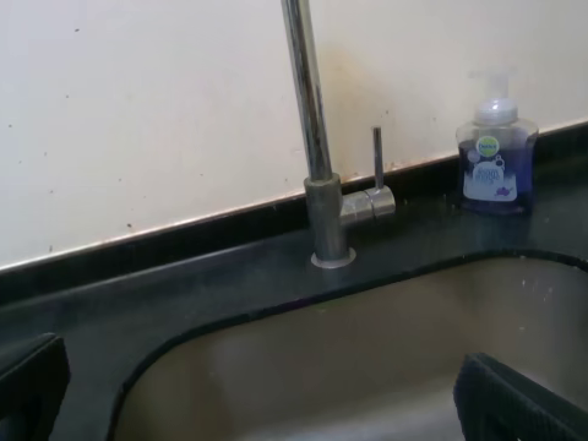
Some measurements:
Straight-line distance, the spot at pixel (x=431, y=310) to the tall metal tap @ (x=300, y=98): 25.5cm.
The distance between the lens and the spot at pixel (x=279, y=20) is 44.3cm.
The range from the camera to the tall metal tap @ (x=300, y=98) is 38.9cm.
